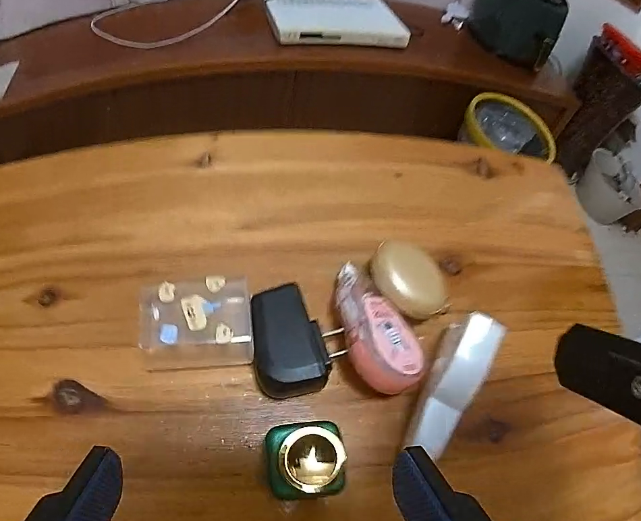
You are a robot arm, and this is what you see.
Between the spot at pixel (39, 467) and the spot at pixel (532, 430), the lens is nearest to the spot at pixel (39, 467).
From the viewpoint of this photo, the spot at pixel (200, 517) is 17.6 centimetres away.
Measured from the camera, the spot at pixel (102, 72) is 77.0 centimetres away.
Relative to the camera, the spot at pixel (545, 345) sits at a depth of 26.4 centimetres.
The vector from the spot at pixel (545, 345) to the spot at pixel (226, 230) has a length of 23.5 centimetres.
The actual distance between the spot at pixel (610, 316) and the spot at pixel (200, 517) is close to 34.5 centimetres.
